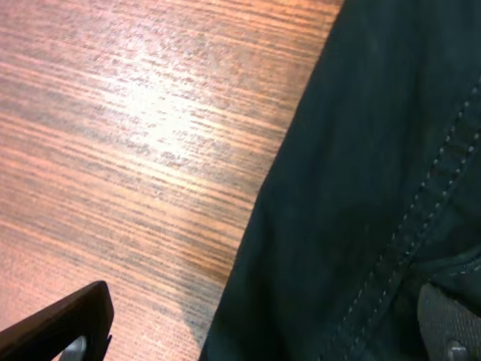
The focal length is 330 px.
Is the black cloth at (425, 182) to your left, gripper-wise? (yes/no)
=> no
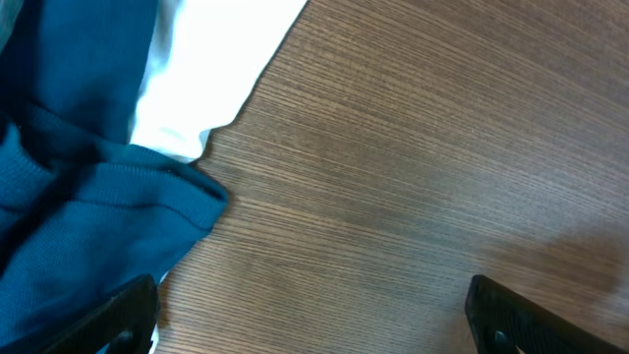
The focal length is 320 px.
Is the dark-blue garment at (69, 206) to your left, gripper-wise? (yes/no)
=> yes
